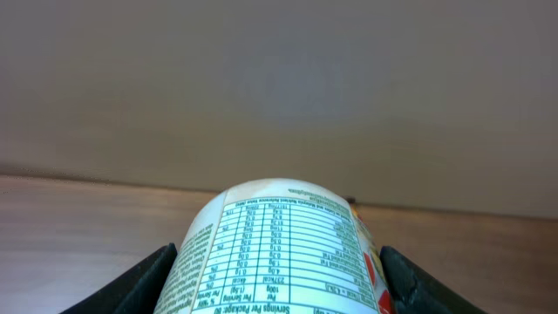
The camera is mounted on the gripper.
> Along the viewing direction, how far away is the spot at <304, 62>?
around 22.5 centimetres
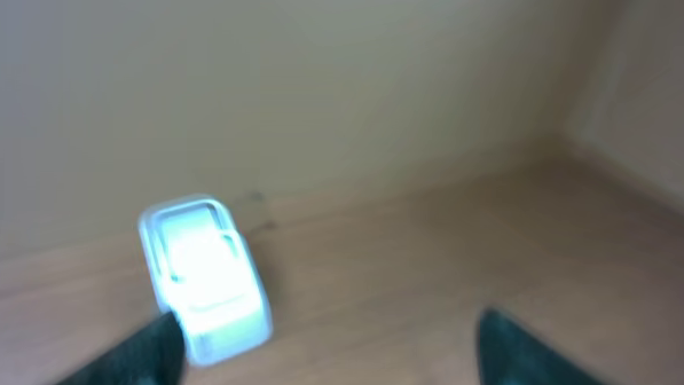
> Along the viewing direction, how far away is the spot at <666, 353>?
around 39.9 centimetres
